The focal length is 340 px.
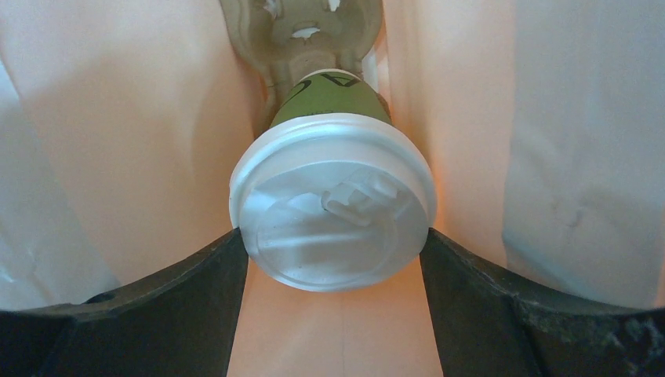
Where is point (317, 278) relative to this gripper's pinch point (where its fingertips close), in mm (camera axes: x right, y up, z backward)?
(-7, -21, -4)

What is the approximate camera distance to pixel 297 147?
4.83 inches

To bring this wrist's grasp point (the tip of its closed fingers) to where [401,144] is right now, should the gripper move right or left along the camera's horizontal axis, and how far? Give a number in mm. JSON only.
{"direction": "right", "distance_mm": 25}

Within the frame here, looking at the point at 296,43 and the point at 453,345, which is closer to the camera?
the point at 453,345

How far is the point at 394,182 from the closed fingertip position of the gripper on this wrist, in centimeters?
4.0

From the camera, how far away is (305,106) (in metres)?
0.16

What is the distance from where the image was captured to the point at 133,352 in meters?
0.06

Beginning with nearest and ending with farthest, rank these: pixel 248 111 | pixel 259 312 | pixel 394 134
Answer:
pixel 394 134, pixel 259 312, pixel 248 111

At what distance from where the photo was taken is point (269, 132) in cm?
12.8

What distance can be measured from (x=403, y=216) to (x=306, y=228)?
39 millimetres

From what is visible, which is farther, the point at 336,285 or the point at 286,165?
the point at 336,285

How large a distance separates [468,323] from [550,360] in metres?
0.04

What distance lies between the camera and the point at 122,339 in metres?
0.06

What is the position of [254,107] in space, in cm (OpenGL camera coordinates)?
(-5.8, 6.0, -24.0)

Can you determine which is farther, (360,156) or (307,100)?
(307,100)

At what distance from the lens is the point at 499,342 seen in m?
0.08

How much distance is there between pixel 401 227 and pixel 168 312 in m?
0.09

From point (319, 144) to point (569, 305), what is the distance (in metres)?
0.09

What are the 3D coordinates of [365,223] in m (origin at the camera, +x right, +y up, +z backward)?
(0.012, -0.012, -0.135)

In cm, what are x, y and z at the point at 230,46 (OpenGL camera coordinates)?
(-6.8, 9.4, -21.7)

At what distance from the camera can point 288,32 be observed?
0.21 m

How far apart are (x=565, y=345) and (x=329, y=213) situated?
89mm

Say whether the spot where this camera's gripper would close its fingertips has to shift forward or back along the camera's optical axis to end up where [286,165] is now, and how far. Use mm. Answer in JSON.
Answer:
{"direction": "back", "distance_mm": 29}

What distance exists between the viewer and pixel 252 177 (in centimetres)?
12.7

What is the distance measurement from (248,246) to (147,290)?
6.1 centimetres

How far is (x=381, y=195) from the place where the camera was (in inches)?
5.02

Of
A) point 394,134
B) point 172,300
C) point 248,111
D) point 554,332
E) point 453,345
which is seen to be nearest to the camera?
point 554,332
